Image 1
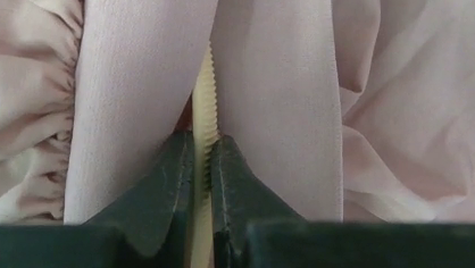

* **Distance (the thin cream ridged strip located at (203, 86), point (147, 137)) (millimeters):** 21
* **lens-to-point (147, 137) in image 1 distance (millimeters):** 131
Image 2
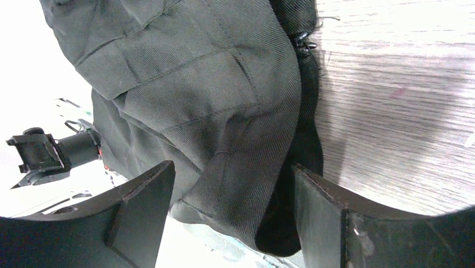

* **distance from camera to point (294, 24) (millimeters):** 138
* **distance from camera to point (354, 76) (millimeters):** 128
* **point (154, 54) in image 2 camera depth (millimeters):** 198
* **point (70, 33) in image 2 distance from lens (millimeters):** 245
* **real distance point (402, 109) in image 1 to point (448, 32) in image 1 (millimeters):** 33
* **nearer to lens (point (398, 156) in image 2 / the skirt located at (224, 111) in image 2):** point (398, 156) in image 2
